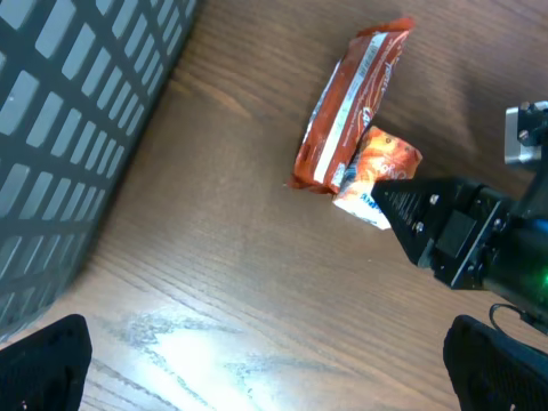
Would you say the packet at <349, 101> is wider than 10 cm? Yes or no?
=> no
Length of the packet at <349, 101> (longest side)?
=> 16.5 cm
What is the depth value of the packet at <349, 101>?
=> 31.1 cm
